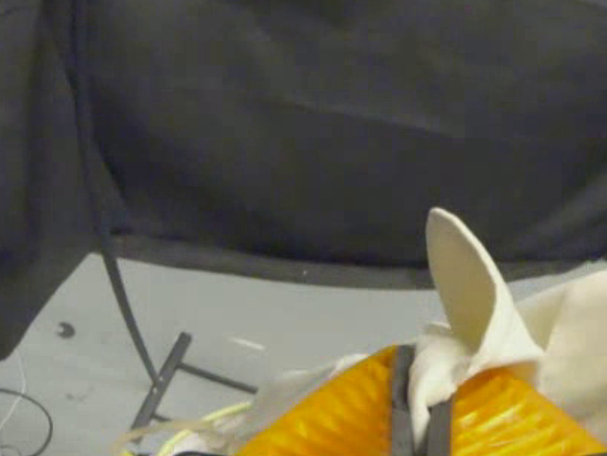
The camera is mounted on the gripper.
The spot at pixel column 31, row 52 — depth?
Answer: 33.1 in
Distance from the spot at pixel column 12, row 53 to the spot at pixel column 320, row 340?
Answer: 38.6 in
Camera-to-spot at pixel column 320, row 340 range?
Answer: 45.6 in
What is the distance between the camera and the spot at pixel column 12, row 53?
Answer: 31.6 in
